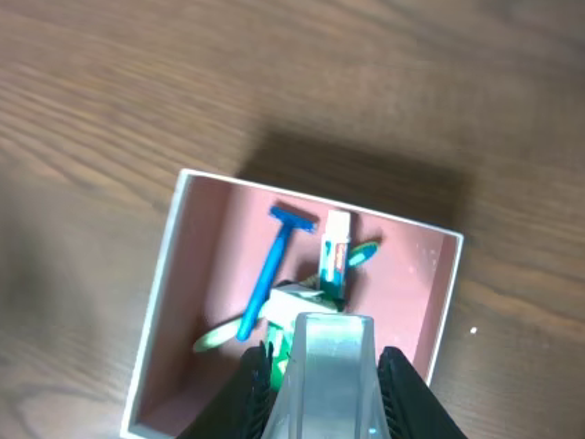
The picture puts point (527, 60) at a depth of 34.4cm.
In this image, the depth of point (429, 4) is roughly 36.2cm.
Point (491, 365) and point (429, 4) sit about 29.9cm from each other.
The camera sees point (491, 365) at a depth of 34.7cm.
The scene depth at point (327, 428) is 8.3cm.
